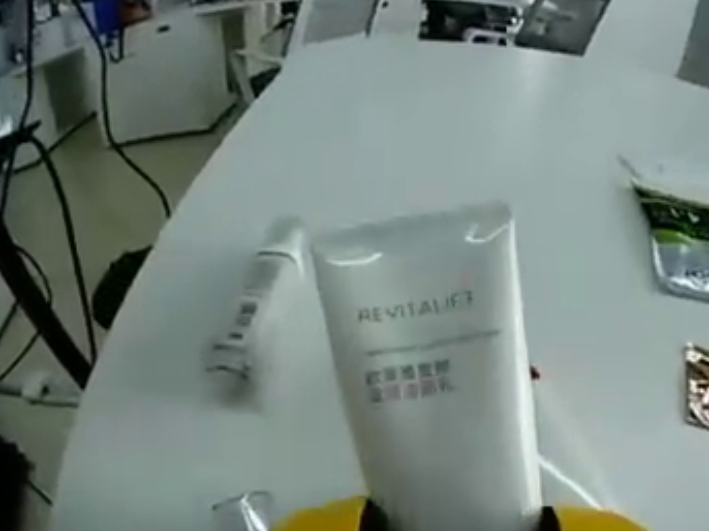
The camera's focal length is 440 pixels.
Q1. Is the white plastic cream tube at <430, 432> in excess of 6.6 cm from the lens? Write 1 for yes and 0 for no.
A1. 1

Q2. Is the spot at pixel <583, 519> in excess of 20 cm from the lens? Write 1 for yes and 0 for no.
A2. 0

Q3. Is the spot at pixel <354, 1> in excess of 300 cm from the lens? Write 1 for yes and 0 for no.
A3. 0

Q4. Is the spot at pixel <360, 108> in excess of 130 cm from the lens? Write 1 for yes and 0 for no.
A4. 0

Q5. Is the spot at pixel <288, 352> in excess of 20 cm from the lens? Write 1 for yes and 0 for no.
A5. 1

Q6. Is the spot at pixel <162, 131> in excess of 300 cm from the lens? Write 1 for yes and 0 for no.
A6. 0

